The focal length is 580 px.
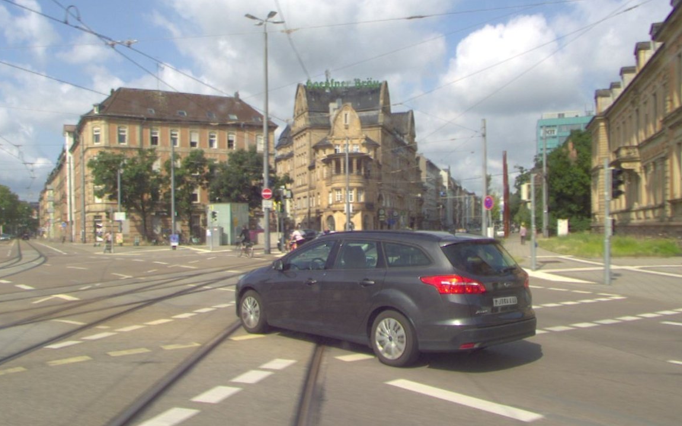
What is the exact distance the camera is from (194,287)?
15012 mm

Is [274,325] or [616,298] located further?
[616,298]

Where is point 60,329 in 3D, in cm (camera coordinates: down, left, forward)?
(172, 433, 860)

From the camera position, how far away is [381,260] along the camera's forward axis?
758 cm

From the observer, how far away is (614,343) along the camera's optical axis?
820cm

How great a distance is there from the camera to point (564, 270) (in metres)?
21.4

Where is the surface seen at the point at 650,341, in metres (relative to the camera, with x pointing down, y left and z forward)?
(1.76, -4.38, 8.57)

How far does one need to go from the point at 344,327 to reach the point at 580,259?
21626 mm

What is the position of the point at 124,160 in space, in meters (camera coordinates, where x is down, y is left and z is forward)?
(-6.45, 27.54, 72.07)

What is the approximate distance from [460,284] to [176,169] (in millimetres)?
63357

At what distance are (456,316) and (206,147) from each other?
245ft

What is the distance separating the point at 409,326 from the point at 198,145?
74.3 metres

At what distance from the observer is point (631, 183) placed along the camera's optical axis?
43.5 m

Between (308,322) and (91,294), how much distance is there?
830 centimetres

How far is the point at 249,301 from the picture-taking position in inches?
322

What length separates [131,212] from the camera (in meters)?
72.2

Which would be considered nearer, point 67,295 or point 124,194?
point 67,295

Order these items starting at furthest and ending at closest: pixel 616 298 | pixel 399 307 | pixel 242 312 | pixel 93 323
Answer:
pixel 616 298
pixel 93 323
pixel 242 312
pixel 399 307

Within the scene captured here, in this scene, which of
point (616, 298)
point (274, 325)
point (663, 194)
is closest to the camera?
point (274, 325)

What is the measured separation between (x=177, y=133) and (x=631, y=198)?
5390 centimetres

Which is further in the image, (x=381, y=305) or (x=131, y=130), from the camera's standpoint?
(x=131, y=130)

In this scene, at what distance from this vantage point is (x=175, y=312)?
33.9ft

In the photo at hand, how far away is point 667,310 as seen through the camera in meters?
12.0
